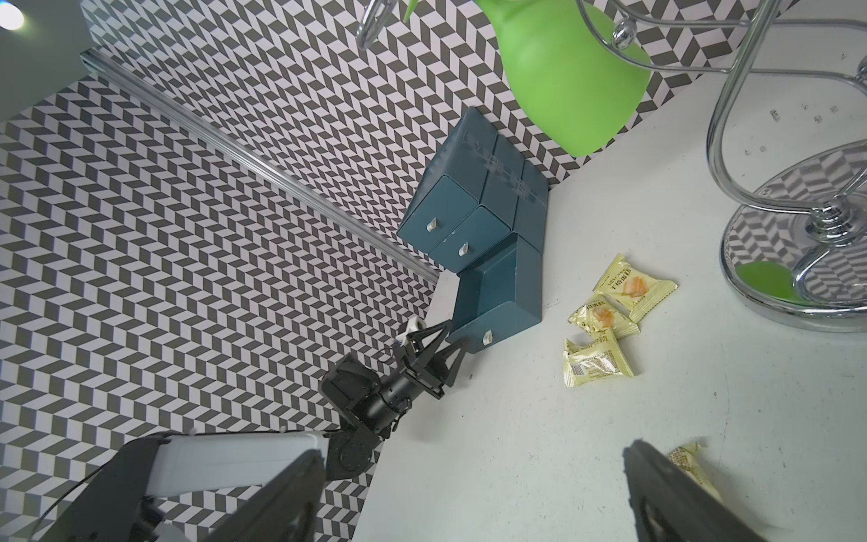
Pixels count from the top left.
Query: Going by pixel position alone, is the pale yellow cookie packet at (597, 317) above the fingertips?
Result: Yes.
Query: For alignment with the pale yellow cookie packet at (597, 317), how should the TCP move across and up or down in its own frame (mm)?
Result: It's 162 millimetres right and 103 millimetres down.
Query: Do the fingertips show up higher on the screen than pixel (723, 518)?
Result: Yes.
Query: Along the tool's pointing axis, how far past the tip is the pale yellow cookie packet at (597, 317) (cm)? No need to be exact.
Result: 24 centimetres more.
